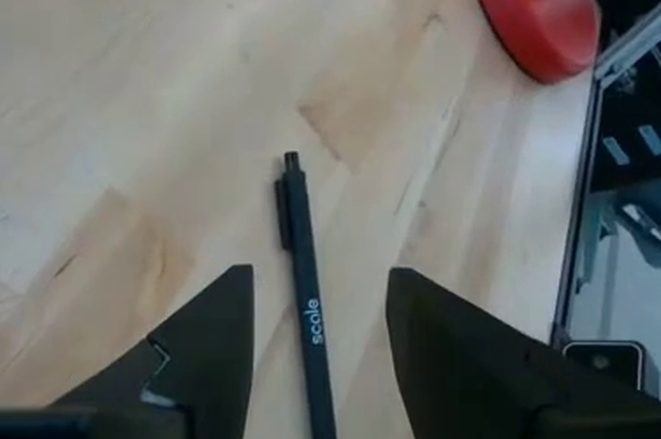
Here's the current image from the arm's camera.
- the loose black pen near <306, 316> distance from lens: 9.1 inches.
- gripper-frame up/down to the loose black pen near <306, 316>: 2.8 inches down.
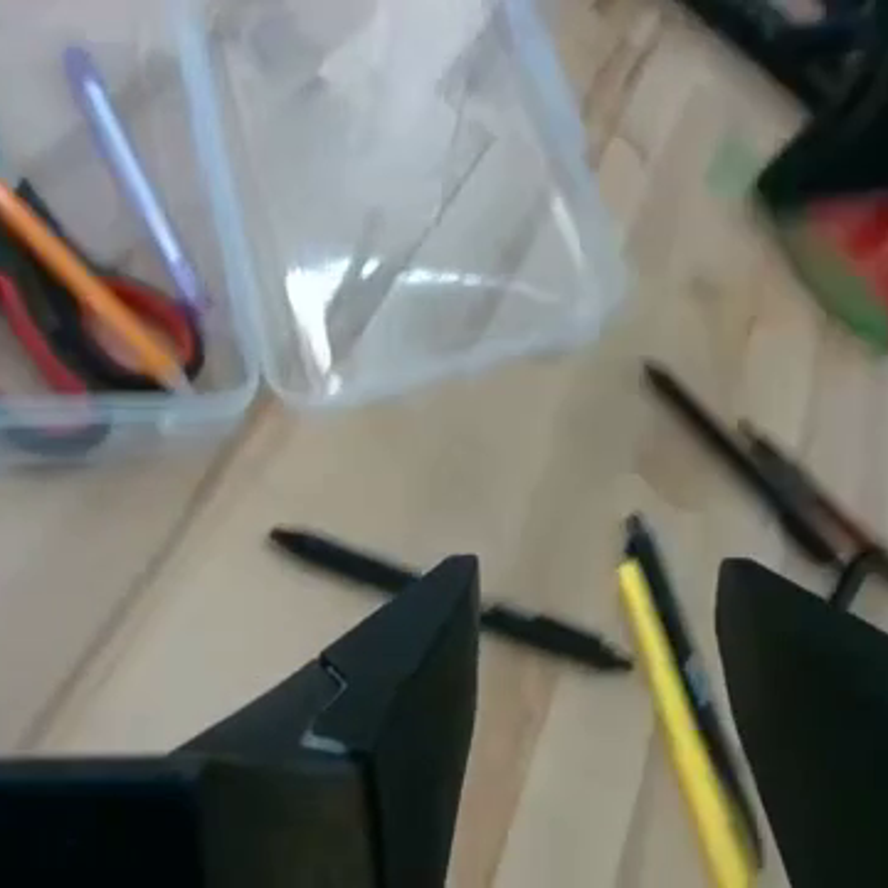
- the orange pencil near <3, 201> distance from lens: 10.2 inches.
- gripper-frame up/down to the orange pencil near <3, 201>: 1.8 inches up.
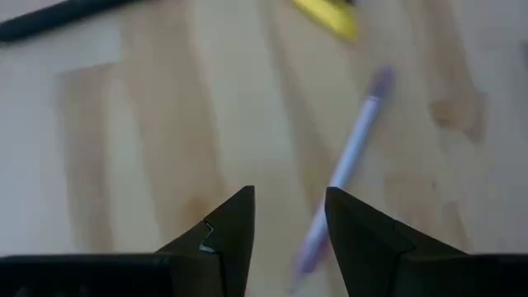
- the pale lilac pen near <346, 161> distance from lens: 6.2 inches.
